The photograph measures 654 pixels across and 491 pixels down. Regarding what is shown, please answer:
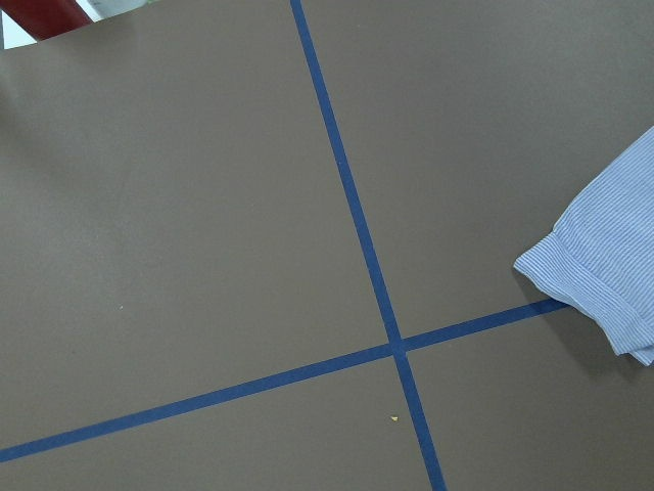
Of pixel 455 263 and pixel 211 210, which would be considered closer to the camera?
pixel 455 263

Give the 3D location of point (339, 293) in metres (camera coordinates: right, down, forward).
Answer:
(0.010, 0.037, 0.393)

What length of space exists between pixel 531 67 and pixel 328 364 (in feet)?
1.030

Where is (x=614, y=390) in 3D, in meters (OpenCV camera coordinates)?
(0.212, 0.105, 0.349)

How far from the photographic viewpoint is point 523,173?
0.398 meters

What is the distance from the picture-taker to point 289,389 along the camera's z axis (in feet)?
1.243

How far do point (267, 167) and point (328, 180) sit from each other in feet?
0.191

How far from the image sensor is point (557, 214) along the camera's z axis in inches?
15.24

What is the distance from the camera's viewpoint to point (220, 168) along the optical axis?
437 millimetres

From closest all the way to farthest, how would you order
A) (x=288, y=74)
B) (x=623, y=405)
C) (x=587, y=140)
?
(x=623, y=405), (x=587, y=140), (x=288, y=74)

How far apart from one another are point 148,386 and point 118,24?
37.0 cm

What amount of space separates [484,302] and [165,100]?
13.76 inches

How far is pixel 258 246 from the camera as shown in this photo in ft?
1.355

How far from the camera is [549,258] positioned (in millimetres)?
369

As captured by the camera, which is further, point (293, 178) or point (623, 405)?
point (293, 178)

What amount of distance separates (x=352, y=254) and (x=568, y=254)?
0.170m

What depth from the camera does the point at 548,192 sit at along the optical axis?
1.286 feet

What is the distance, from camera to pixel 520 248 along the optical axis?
0.384 metres

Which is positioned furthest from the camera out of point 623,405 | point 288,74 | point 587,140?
point 288,74

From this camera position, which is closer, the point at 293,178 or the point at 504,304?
the point at 504,304

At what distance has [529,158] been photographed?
401 mm

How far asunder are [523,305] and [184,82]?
371 millimetres

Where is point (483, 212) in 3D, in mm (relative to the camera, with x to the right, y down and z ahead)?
(130, -30, 394)
